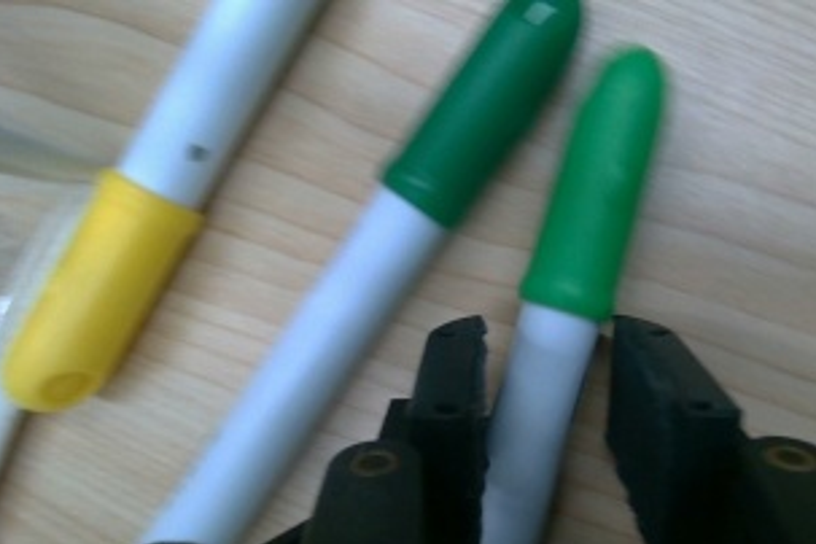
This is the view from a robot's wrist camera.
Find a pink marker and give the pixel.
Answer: I can't find the pink marker in this picture.
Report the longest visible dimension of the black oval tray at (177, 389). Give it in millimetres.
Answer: I can't see the black oval tray here.
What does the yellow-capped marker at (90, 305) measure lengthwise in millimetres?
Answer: From one end to the other, the yellow-capped marker at (90, 305) is roughly 46 mm.
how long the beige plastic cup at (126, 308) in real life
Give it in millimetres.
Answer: I can't see the beige plastic cup here.
